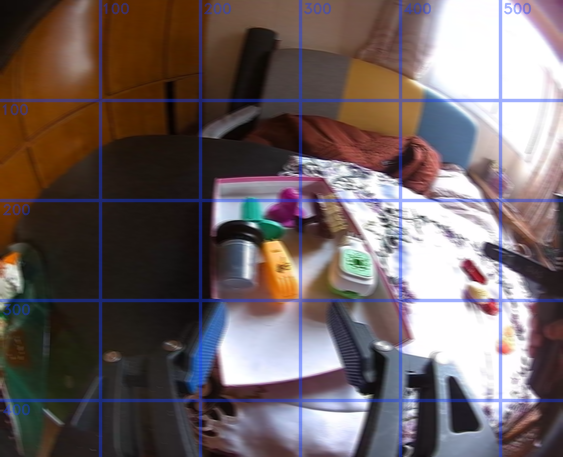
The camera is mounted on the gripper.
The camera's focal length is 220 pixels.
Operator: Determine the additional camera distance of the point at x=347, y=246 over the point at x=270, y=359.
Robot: 55 mm
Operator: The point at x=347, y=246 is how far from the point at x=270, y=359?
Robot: 148 mm
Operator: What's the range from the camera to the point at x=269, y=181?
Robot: 351 mm
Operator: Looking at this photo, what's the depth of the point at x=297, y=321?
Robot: 214 mm
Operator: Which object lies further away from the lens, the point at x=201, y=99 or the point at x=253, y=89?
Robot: the point at x=201, y=99
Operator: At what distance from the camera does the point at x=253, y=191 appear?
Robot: 352 mm
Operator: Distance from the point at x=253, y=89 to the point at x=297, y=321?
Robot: 1112 mm
